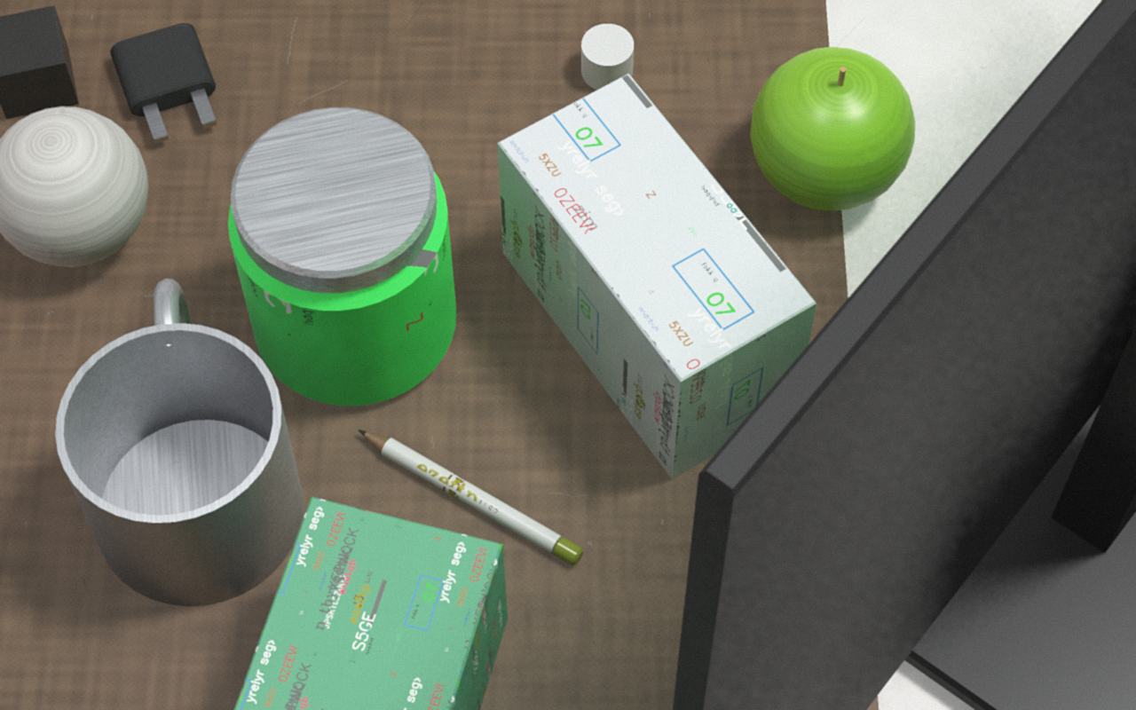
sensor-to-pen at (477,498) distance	88.3 centimeters
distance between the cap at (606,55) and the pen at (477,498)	21.7 centimeters
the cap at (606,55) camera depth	97.6 centimeters
